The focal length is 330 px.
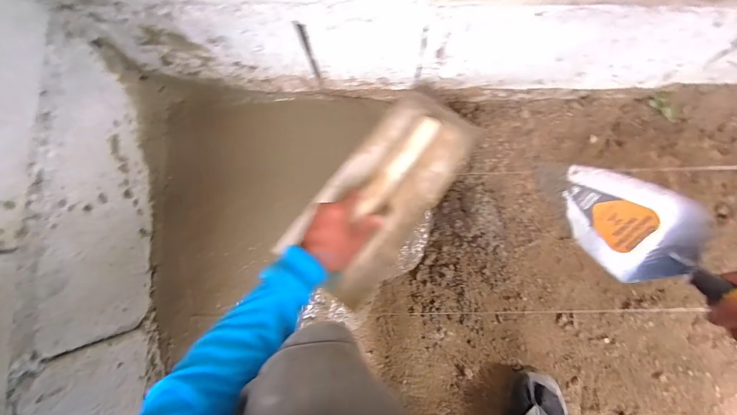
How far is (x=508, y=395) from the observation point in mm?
578

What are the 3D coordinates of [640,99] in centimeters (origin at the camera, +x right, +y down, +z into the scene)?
(50.1, -19.9, 61.7)

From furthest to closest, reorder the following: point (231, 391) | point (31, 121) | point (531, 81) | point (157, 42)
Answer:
point (531, 81), point (157, 42), point (31, 121), point (231, 391)

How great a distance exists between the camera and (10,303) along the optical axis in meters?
0.35

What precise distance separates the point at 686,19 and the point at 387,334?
0.62 metres

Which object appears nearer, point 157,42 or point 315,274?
point 315,274

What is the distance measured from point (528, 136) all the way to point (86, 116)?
0.71 m

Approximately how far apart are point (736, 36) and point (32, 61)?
0.89 meters

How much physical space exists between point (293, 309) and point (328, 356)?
94mm

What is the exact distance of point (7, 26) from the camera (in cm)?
35.3

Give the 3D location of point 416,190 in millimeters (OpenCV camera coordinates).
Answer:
(71, -25, 490)

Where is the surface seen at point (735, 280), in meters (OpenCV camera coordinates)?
(0.361, 0.072, 0.330)

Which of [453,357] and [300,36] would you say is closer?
[300,36]

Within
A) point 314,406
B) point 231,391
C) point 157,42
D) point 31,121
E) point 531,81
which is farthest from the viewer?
point 531,81

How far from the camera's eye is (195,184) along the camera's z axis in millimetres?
609

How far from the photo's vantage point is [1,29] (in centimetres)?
34.7

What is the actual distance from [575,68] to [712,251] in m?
0.41

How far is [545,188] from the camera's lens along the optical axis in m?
0.48

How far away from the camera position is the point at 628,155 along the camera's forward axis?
0.63 meters

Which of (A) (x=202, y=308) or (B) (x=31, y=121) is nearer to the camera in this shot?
(B) (x=31, y=121)

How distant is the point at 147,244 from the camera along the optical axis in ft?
1.85

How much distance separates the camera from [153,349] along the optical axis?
57.8cm

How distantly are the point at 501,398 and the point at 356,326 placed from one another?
0.914ft
